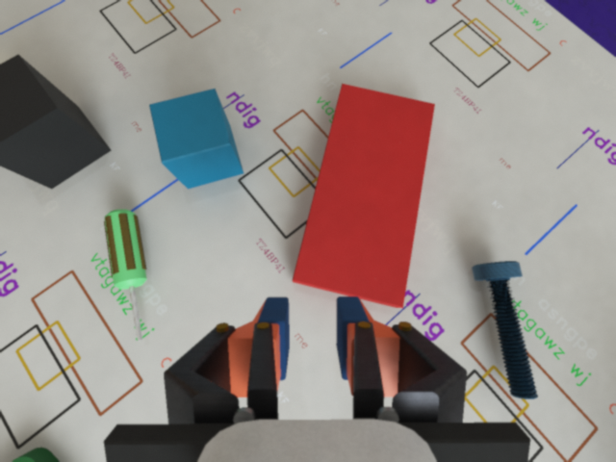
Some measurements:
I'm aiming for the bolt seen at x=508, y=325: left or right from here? Right
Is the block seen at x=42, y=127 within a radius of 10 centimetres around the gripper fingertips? No
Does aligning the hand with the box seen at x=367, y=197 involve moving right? Yes
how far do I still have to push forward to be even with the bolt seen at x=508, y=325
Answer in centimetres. 6 centimetres
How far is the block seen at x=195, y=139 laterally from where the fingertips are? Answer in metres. 0.08 metres left
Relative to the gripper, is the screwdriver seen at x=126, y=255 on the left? Yes
